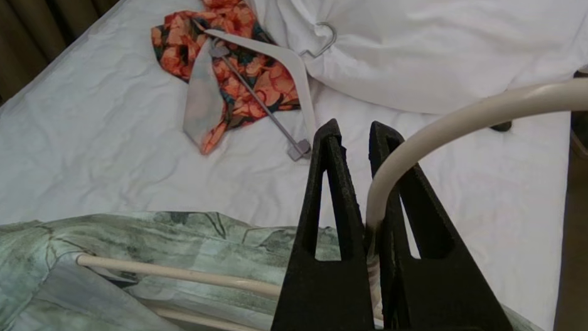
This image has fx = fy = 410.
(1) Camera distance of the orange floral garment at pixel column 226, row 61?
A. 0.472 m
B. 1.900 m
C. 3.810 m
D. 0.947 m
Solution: D
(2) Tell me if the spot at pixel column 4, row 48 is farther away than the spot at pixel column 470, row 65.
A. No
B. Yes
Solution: B
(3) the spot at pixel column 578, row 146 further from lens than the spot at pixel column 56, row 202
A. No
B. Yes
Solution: B
